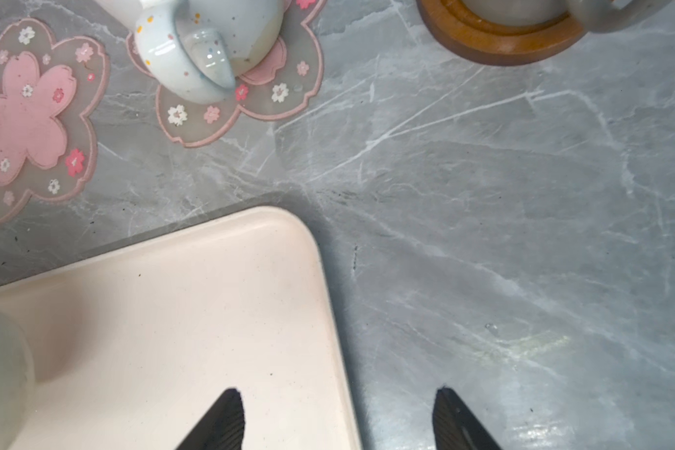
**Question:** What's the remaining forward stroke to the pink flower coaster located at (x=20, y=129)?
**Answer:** 7.8in.

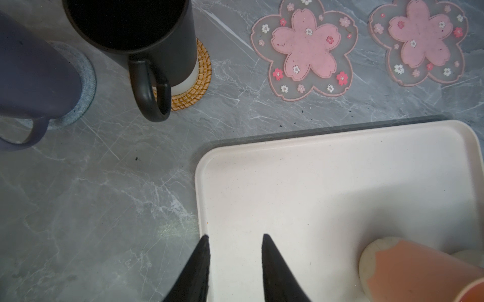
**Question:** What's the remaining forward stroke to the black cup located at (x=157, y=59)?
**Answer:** 3.5in.

